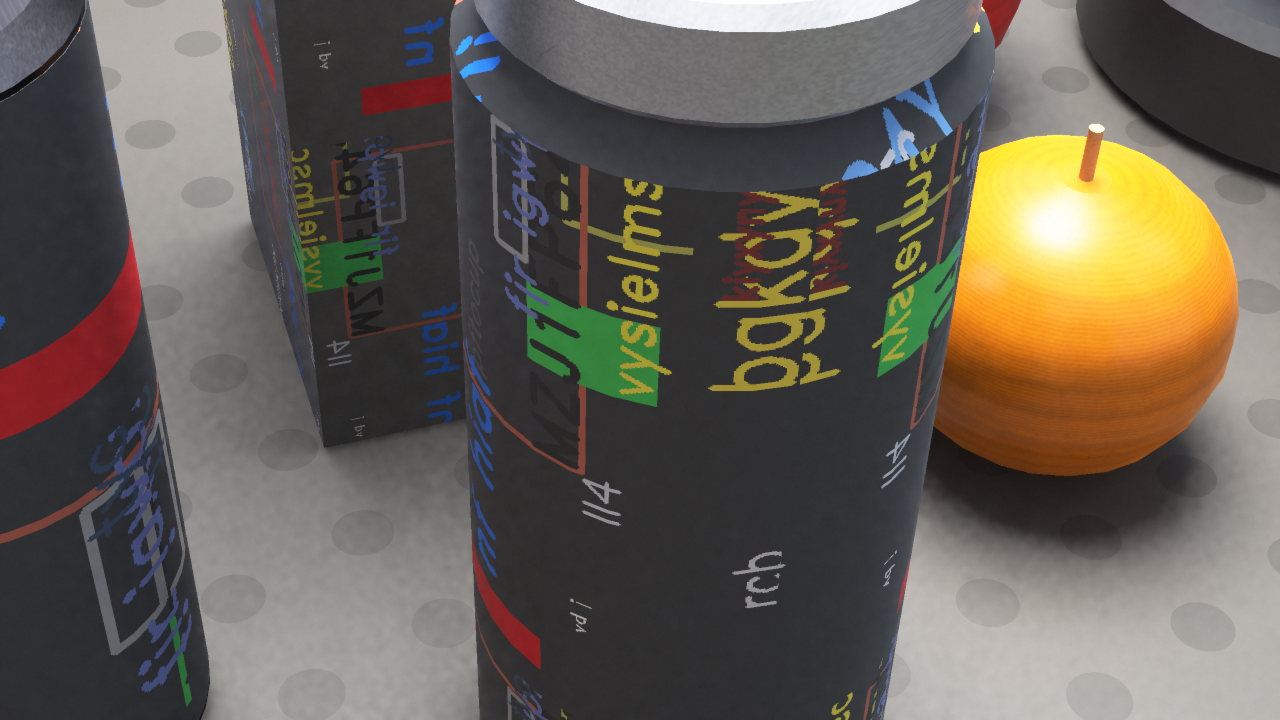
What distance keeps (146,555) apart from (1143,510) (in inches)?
6.99

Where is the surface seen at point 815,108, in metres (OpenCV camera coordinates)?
(0.018, -0.026, 0.208)

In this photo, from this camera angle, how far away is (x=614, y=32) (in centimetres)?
20.4

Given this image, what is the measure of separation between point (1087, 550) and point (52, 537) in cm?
18.0

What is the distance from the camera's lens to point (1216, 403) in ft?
1.25

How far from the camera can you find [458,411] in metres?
0.37

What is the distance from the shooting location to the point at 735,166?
21.0 cm

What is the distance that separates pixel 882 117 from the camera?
0.21 m

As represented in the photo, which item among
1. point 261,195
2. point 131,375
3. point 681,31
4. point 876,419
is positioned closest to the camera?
point 681,31

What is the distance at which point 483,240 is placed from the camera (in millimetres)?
235

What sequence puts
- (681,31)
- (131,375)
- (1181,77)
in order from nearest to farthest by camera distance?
(681,31)
(131,375)
(1181,77)

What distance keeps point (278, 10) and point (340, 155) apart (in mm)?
30

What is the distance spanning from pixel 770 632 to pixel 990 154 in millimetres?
124

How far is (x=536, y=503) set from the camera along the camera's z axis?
25.3 centimetres

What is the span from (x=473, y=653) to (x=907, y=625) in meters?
0.07

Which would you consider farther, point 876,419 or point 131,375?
point 131,375

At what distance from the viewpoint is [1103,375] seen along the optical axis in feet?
1.08

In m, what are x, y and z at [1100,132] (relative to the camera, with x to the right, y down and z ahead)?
(0.076, -0.038, 0.331)

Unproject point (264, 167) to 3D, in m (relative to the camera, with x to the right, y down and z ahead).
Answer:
(-0.069, -0.035, 0.367)

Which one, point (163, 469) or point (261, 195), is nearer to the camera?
point (163, 469)

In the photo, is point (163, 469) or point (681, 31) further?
point (163, 469)

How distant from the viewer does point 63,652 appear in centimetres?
27.7
